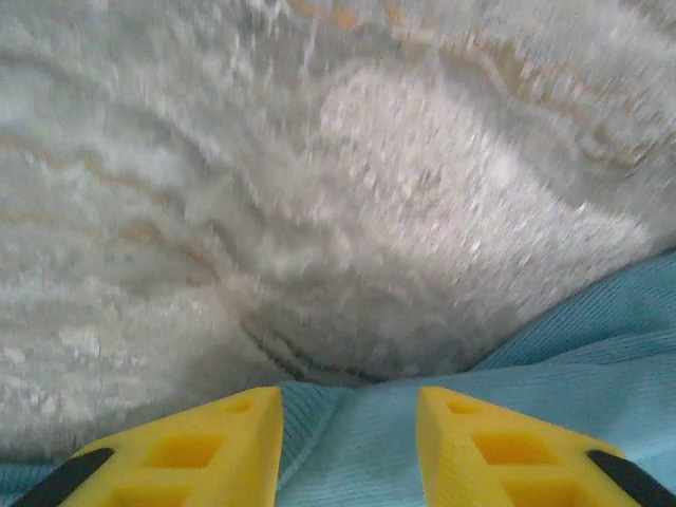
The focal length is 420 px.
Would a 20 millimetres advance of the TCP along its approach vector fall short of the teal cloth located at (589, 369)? yes
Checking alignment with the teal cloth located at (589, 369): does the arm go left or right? right
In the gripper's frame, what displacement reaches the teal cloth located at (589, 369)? right by 81 millimetres, then down by 23 millimetres, then forward by 40 millimetres
